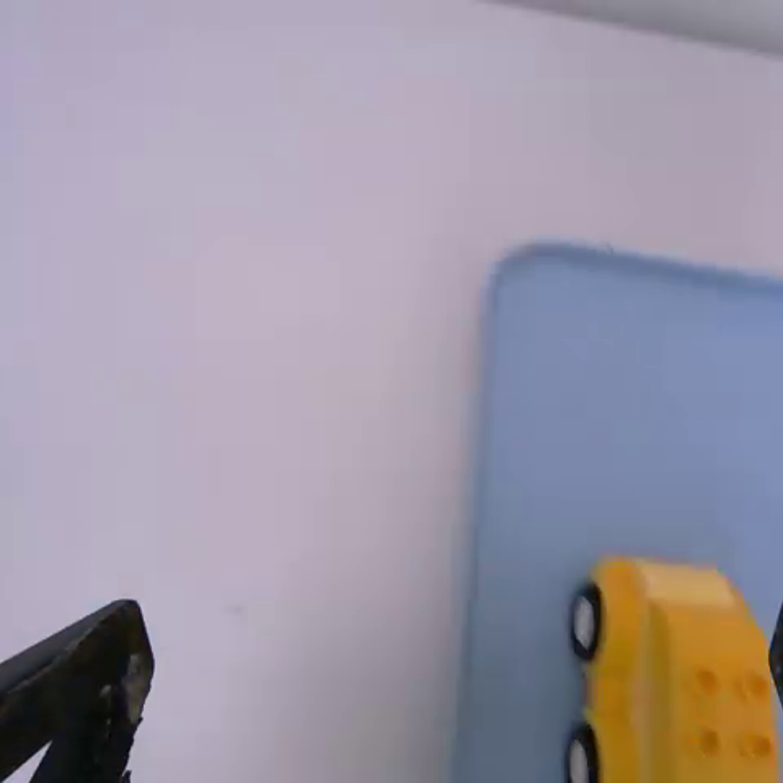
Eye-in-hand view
1. To centre the yellow car, which direction would be productive to pan, left or right?
right
2. If someone wants to set a spoon beside the black wheel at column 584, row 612 on the same side as the gripper, which side, left or right, in the camera's view should they use?
left
3. Of the two sideways gaps around the black wheel, is the gap to the left border the larger one?
yes
